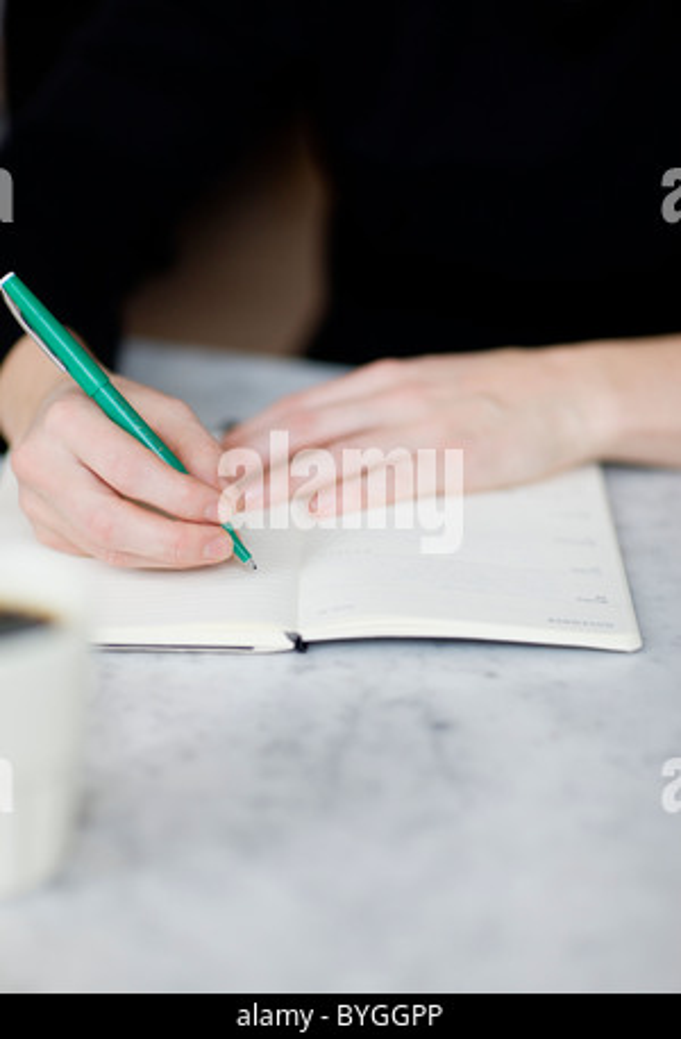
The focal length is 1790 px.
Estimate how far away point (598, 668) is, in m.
0.683
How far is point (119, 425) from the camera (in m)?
0.716
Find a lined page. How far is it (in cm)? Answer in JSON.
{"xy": [486, 577], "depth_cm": 71.8}
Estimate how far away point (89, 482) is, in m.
0.706
